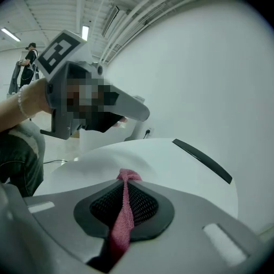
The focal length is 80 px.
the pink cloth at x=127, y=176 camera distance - 109 millimetres
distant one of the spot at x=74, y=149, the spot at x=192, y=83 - the spot at x=74, y=149
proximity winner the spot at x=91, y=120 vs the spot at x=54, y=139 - the spot at x=91, y=120
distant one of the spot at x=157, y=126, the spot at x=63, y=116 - the spot at x=157, y=126
